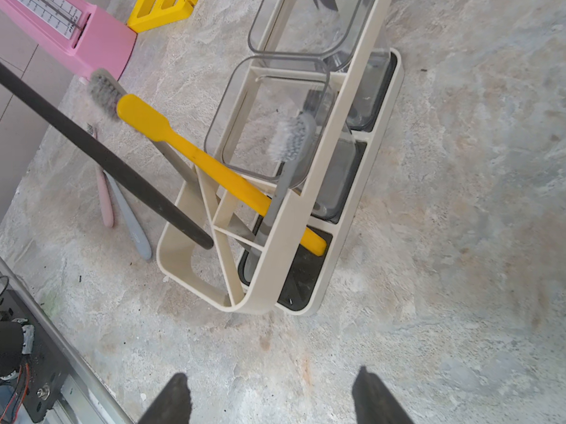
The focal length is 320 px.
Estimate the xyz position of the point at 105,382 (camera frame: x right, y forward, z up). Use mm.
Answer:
(-199, 357, -177)

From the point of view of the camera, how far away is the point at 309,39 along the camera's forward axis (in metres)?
0.352

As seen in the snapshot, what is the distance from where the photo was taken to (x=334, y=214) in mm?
271

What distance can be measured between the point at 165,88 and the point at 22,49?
35.2cm

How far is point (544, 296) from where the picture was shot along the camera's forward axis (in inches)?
8.31

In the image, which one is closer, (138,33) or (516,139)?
(516,139)

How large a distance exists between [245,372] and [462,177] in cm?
23.4

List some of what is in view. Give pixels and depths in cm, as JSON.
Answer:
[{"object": "toothbrush holder", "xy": [260, 303], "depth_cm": 18.6}]

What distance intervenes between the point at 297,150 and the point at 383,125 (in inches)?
5.20

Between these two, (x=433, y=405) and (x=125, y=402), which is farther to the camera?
(x=125, y=402)

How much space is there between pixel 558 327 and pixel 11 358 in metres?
0.552

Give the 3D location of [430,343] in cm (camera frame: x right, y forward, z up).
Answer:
(10.3, 23.2, -8.6)

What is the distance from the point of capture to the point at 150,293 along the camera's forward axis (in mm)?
361

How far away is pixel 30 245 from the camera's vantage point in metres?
0.500

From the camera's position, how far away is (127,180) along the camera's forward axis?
163mm

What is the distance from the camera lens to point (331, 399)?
0.251 m

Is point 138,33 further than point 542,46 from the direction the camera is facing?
Yes

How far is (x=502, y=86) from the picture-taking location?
9.95 inches
